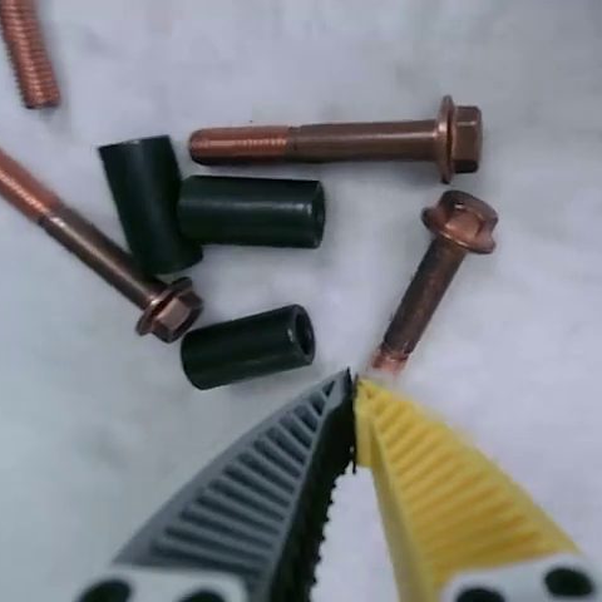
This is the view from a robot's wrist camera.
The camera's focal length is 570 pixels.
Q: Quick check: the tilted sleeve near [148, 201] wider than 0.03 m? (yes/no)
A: no
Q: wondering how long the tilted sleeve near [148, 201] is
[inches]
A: close to 1.3 in
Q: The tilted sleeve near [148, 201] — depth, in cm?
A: About 13.9 cm from the camera.
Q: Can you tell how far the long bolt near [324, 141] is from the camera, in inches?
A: Close to 5.3 in.
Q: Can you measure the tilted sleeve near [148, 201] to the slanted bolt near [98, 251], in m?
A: The distance is about 0.024 m.
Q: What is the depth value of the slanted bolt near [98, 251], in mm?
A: Around 151 mm.
